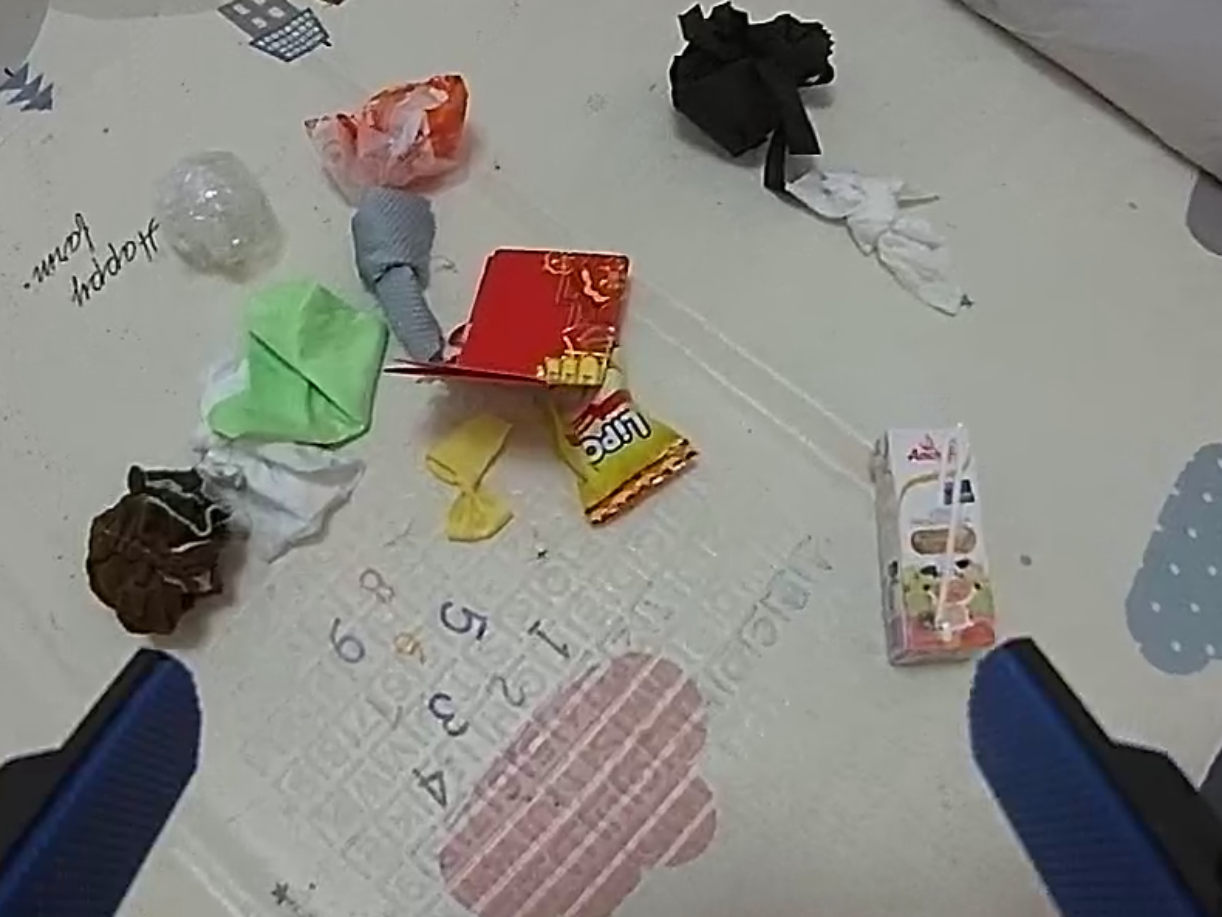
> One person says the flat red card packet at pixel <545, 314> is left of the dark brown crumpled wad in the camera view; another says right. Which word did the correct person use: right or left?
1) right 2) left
1) right
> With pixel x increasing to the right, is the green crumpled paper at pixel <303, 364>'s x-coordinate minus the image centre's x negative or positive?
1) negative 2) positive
1) negative
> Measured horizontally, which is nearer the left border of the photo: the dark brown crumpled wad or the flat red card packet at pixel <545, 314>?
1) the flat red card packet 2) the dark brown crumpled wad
2) the dark brown crumpled wad
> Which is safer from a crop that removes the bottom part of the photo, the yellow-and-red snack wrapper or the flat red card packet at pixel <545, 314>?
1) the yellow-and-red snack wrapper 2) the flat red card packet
2) the flat red card packet
